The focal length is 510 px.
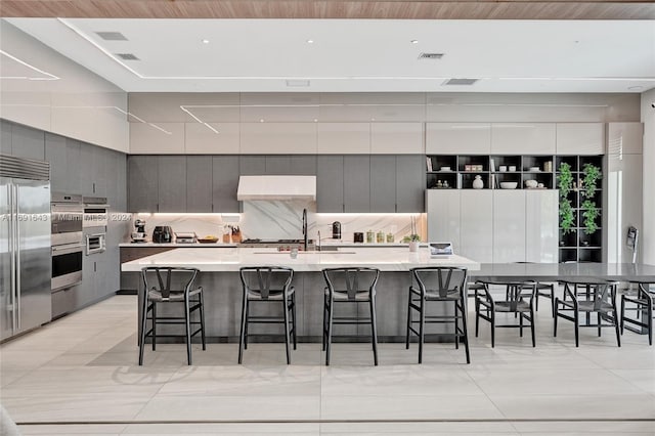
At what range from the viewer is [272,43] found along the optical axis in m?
5.80

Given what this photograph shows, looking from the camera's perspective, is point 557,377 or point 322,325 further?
point 322,325

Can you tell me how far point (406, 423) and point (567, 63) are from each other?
536cm

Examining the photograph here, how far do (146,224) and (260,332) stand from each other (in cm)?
425

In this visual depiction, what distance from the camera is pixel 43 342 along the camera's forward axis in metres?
5.35

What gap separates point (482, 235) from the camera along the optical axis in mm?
8305

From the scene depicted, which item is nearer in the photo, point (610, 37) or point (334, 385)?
point (334, 385)

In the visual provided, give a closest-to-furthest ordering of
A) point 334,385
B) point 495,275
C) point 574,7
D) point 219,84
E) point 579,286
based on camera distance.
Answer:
point 574,7 < point 334,385 < point 495,275 < point 579,286 < point 219,84

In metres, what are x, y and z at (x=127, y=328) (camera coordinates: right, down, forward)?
(-2.33, 1.28, 5.96)

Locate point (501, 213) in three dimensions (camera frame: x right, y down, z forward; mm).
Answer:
(2834, -75, 8312)

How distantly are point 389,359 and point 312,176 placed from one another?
4.26 meters

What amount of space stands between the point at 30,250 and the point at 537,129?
7425 millimetres

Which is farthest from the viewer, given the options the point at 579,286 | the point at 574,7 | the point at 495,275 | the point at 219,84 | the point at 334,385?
the point at 219,84

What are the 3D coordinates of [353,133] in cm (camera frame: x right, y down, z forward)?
(42, -137, 830)

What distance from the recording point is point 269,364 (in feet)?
14.9

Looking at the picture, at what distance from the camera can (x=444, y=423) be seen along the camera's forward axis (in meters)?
3.32

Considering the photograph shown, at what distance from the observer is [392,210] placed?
8.41 metres

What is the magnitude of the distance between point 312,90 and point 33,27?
13.1 feet

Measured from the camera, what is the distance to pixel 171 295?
4789 millimetres

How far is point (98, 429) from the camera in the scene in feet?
10.6

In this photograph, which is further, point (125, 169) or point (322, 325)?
point (125, 169)

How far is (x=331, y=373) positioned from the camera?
14.1ft

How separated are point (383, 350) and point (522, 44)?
3.76 meters
